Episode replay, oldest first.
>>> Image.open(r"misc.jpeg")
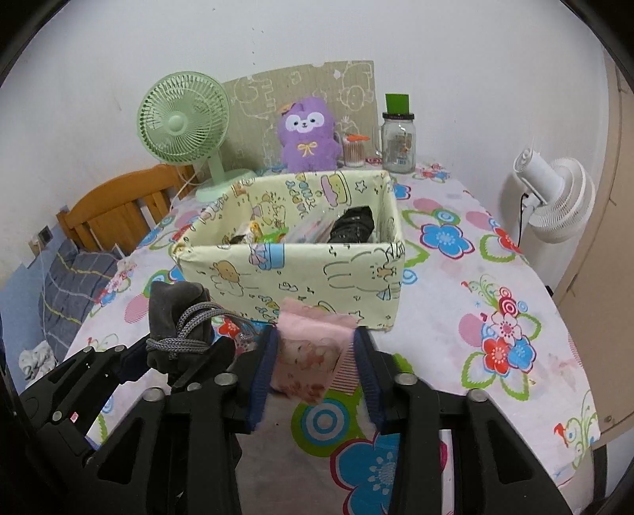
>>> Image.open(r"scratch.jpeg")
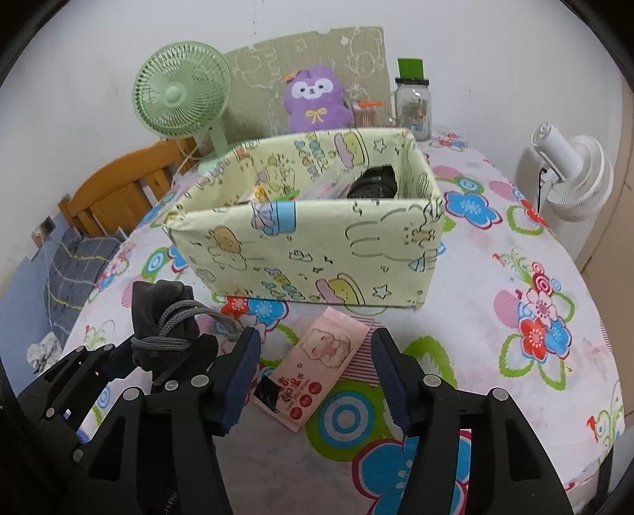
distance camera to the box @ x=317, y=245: 0.15 m
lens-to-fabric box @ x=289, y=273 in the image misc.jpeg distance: 0.18 m
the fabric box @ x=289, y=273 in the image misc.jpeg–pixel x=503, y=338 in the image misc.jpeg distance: 0.22 m
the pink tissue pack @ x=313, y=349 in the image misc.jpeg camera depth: 0.13 m
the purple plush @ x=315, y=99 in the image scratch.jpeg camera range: 0.42 m
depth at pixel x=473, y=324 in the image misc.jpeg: 0.20 m
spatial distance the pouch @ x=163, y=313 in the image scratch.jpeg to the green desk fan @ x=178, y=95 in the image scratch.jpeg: 0.43 m
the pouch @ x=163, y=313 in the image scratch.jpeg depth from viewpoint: 0.11 m
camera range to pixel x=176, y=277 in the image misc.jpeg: 0.33 m
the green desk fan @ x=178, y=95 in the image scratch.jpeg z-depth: 0.31 m
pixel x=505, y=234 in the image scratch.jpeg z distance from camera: 0.22 m
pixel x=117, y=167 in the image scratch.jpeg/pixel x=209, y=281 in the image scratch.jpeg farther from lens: pixel x=117, y=167 in the image scratch.jpeg
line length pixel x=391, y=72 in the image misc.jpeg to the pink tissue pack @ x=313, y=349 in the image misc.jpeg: 0.67 m
